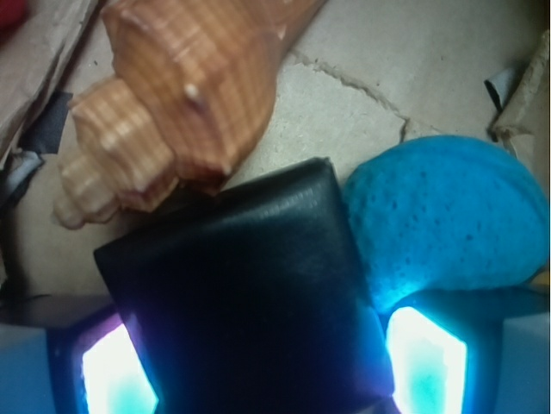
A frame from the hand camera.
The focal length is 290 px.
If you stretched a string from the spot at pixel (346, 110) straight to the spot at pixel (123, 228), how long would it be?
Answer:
Roughly 0.058 m in a straight line.
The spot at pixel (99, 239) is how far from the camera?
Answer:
0.061 m or so.
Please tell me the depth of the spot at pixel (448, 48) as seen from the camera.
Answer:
0.069 m.
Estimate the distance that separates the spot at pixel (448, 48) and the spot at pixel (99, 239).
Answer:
That's roughly 0.098 m.
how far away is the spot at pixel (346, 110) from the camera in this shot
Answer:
I'd estimate 0.067 m.
